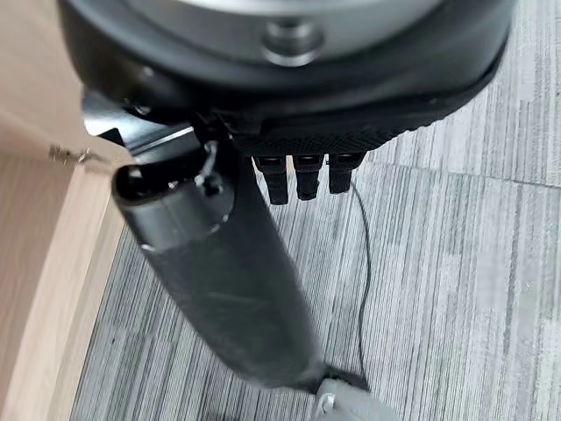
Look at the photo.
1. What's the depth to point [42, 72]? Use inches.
~10.6 in
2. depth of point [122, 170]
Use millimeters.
~63 mm
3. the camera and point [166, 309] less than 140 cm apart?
yes
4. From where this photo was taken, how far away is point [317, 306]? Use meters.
~0.525 m
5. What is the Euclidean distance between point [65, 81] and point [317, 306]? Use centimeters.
~50.3 cm
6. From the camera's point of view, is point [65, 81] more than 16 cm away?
yes
